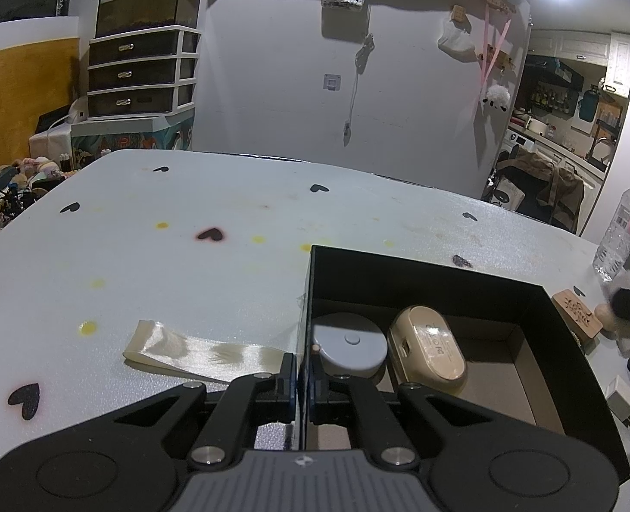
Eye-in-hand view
Query: In this photo, does the spot at (161, 187) lie less than 200 mm from the point the shot was taken from?
Result: No.
Query: The spot at (209, 249) — depth?
Result: 305 mm.
Query: Now find how far the spot at (209, 249) is from the spot at (145, 378).
Result: 154 mm.
